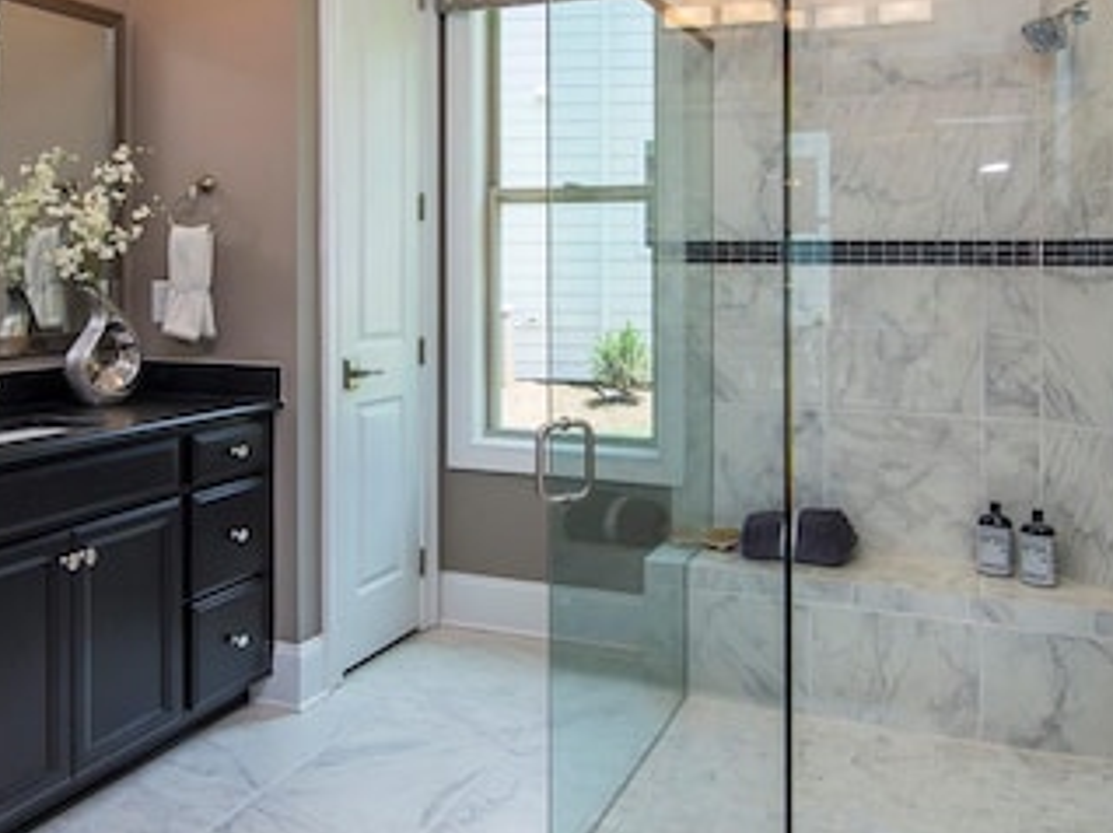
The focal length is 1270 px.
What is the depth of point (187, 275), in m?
3.643
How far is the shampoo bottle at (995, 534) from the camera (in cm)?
340.4
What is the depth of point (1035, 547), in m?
3.301
